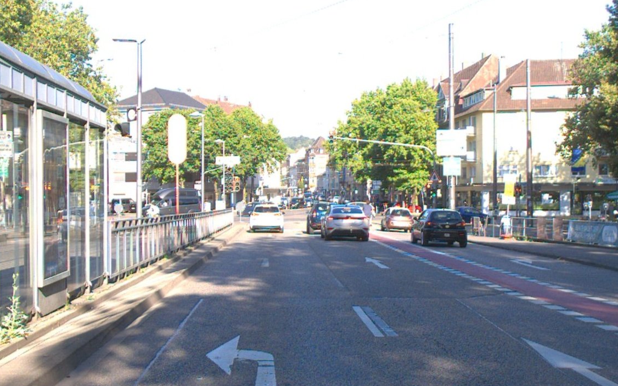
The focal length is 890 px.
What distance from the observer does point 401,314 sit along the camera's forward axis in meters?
12.6

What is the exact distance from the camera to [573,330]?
11175 mm

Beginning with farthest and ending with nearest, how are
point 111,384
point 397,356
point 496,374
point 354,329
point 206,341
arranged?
1. point 354,329
2. point 206,341
3. point 397,356
4. point 496,374
5. point 111,384

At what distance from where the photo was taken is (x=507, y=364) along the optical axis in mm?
8614

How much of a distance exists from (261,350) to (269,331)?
145cm

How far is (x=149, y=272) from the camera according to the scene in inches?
669

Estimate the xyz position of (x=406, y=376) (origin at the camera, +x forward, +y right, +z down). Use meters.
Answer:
(8.00, 0.88, 1.58)

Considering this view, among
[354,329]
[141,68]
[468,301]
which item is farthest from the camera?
[141,68]

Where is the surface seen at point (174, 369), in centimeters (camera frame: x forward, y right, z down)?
(822, -125, 157)

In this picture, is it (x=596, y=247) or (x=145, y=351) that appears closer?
(x=145, y=351)

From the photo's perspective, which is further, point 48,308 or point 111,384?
point 48,308

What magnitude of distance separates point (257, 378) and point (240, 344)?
1.95 metres

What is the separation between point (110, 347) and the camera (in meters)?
9.37

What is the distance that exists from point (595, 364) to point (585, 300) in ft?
21.1

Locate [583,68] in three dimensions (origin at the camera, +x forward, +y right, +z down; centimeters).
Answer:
(7875, 2419, -1049)

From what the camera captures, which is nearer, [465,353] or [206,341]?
[465,353]

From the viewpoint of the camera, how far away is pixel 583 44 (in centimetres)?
7588

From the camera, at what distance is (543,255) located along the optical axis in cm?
2877

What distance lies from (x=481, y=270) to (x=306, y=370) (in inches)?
545

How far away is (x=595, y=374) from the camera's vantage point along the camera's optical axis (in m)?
8.22

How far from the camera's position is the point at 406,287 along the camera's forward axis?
1675cm

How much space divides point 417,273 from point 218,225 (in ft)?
67.1

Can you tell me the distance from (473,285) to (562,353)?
26.3 ft
